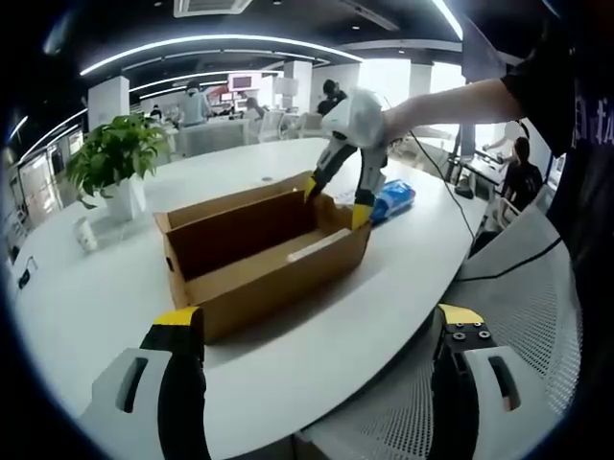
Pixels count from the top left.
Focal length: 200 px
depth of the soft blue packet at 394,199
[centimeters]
It's about 48.9 centimeters away.
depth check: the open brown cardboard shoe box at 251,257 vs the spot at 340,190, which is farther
The farther one is the spot at 340,190.
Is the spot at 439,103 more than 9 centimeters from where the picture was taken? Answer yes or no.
yes
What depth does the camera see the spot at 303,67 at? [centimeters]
The spot at 303,67 sits about 494.0 centimeters away.
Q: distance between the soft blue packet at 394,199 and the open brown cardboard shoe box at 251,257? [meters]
It's about 0.366 meters.
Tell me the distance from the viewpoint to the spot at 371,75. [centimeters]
437.6 centimeters, roughly.
